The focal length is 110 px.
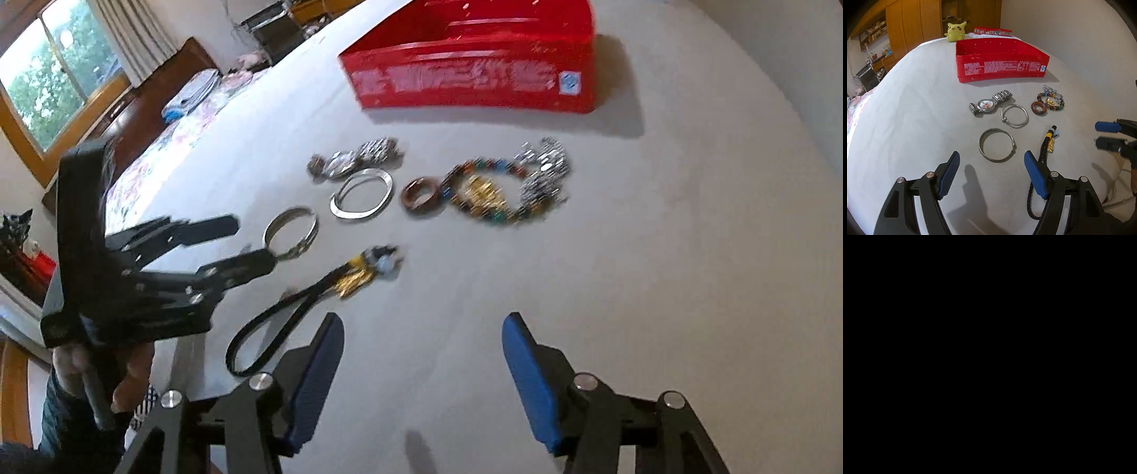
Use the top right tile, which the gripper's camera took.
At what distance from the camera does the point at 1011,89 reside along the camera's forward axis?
0.231 meters

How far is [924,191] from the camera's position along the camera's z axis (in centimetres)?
5.2

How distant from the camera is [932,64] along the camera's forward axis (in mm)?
325

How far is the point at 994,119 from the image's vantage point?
17.8 centimetres

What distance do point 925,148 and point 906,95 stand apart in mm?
182

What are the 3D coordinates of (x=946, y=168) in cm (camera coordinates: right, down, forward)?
(-3.8, 3.8, 8.2)

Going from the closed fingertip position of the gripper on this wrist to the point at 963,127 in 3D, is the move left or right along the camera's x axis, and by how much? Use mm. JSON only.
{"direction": "left", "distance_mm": 43}

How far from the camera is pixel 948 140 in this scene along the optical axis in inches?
5.89

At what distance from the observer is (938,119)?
172 mm

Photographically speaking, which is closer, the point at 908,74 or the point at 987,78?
the point at 987,78

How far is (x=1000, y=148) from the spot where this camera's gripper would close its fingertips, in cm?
2.0

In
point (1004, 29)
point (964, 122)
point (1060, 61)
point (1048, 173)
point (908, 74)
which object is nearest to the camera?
point (1048, 173)

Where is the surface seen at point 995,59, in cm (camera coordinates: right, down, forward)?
(0.7, -13.9, 21.7)

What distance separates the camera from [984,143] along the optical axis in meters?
0.151

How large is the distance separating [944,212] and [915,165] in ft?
0.244

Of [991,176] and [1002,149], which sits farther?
[1002,149]

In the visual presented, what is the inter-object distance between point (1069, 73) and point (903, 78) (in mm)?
643

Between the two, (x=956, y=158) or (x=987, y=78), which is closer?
(x=956, y=158)

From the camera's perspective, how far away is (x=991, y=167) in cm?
13.0

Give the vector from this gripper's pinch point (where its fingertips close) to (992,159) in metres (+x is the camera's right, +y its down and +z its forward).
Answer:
(0.001, 0.011, 0.004)

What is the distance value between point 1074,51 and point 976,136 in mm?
1251

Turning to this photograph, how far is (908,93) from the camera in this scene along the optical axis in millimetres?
218

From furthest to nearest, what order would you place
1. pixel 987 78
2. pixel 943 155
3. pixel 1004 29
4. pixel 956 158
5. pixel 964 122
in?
pixel 1004 29 > pixel 987 78 > pixel 964 122 > pixel 943 155 > pixel 956 158

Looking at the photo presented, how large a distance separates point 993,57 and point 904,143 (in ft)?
0.785

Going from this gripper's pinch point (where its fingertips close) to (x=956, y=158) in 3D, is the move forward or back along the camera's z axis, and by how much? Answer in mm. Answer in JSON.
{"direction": "back", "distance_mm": 24}

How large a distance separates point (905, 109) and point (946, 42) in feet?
2.280

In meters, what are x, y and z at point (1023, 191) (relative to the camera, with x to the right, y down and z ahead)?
(0.038, 0.082, 0.112)
